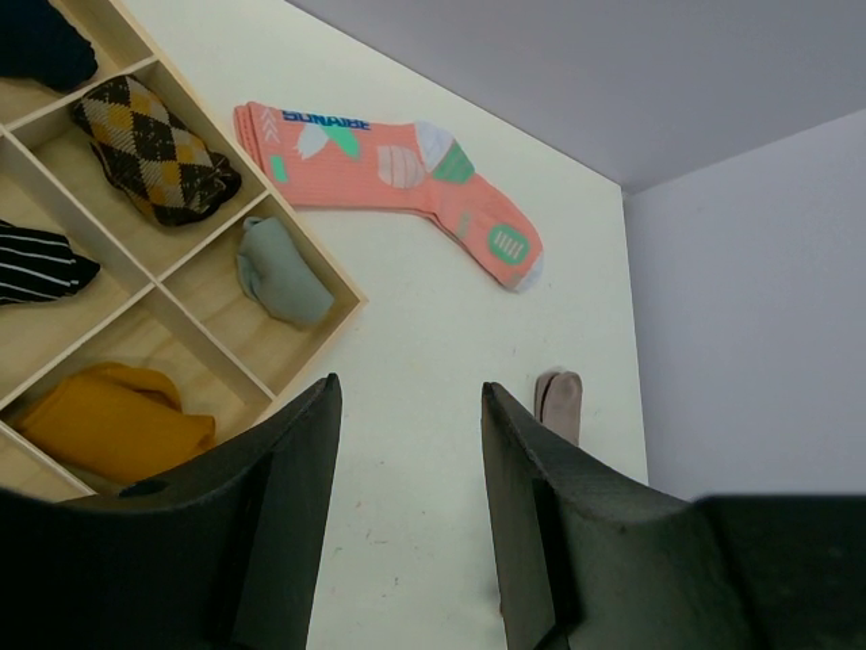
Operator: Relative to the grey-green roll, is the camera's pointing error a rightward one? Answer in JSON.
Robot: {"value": "yes"}
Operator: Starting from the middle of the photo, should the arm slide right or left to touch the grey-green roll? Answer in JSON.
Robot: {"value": "left"}
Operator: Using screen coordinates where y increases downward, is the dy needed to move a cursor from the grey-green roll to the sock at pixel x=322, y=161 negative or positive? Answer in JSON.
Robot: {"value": "negative"}
